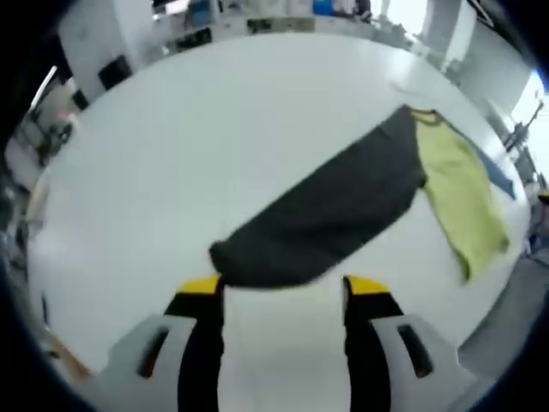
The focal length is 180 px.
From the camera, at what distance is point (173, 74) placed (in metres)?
0.423

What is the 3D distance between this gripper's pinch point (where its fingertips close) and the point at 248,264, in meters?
0.069

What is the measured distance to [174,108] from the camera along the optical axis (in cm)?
31.7

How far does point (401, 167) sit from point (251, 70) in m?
0.410

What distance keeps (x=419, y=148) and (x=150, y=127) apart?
0.546 meters

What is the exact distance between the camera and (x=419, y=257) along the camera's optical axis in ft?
0.596

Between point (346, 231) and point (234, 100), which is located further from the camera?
point (234, 100)

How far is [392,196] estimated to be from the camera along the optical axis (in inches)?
8.48

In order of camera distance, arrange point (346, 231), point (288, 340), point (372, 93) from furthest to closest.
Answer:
point (372, 93)
point (346, 231)
point (288, 340)

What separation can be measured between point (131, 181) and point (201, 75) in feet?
1.172

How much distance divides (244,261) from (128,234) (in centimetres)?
19.0

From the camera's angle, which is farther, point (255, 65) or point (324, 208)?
point (255, 65)

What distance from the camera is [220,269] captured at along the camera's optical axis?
0.589 feet

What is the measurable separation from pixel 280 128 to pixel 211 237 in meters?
0.191

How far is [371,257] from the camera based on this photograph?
7.36 inches

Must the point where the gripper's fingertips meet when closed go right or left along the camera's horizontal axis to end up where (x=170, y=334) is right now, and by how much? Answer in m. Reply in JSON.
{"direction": "left", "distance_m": 0.039}

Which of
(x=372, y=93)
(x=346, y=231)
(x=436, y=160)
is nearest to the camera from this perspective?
(x=346, y=231)

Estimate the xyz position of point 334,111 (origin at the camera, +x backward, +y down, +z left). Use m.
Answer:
(-0.294, -0.166, -0.097)

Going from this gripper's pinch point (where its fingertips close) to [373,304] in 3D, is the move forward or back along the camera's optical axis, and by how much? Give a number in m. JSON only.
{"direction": "back", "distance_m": 0.052}

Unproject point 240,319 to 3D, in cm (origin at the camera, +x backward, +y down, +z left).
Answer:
(-16.0, 12.4, 4.3)

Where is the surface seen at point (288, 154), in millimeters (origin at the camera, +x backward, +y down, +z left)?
(-249, -67, -10)

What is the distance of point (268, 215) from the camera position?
20.7cm

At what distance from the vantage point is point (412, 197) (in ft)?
0.712

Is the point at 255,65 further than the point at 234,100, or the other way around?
the point at 255,65

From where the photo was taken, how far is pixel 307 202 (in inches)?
8.38

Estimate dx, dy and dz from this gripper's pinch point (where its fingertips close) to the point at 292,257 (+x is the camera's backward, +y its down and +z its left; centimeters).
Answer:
(-6.3, 0.8, -1.5)

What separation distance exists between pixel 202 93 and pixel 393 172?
0.417 m
